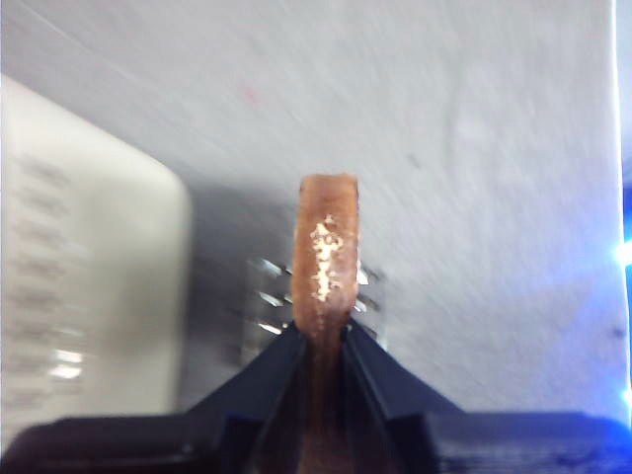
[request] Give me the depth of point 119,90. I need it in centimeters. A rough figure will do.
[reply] 36 cm
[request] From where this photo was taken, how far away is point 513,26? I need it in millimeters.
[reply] 304 mm
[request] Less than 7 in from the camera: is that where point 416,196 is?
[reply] nope
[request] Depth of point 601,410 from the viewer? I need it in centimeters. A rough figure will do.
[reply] 27 cm
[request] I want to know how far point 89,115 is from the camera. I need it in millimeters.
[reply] 364 mm
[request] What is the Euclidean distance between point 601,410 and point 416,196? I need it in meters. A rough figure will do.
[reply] 0.17 m
